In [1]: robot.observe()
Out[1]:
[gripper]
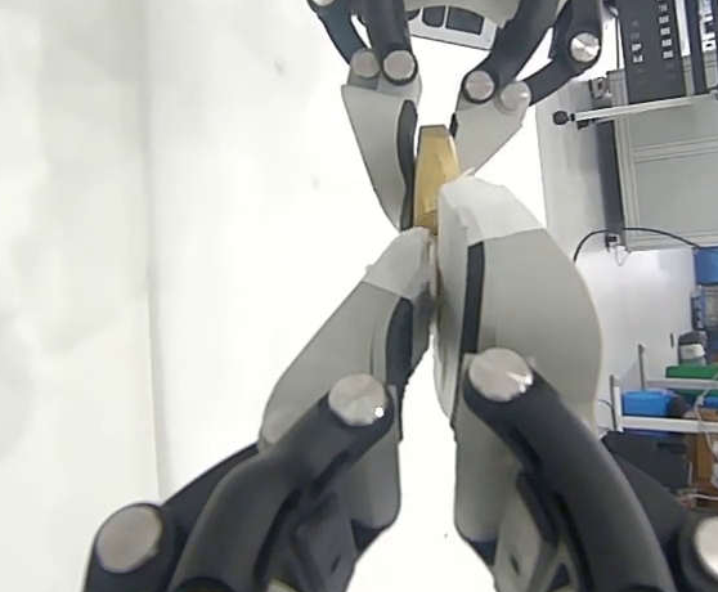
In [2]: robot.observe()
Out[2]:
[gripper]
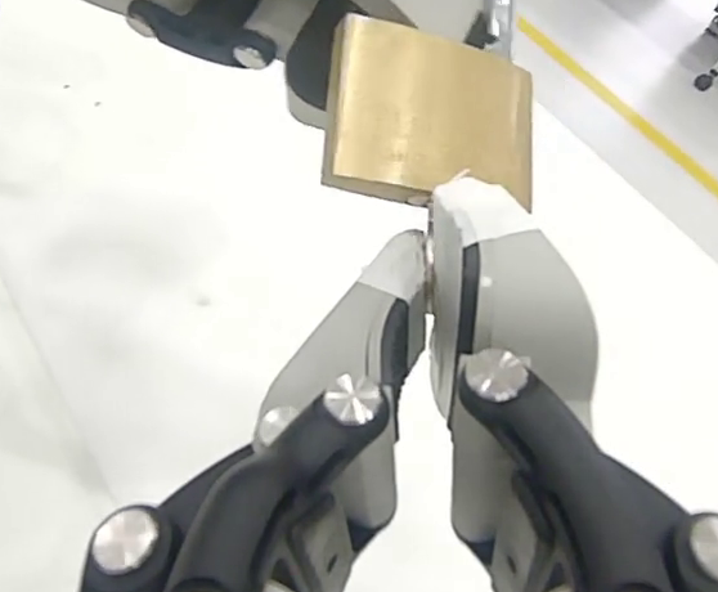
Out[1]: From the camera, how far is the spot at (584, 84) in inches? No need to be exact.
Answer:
119 inches
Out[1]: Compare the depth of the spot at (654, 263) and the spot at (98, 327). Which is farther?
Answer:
the spot at (654, 263)
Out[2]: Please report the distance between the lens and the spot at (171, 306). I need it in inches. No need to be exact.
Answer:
13 inches
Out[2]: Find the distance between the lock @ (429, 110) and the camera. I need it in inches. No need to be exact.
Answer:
5 inches
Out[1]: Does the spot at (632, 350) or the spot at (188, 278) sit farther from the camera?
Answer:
the spot at (632, 350)
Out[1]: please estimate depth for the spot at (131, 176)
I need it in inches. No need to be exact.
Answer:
10 inches
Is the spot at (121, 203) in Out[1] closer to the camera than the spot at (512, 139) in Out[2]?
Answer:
no
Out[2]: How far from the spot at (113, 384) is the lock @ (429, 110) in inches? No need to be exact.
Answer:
9 inches
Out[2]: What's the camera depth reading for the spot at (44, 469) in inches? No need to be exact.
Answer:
10 inches
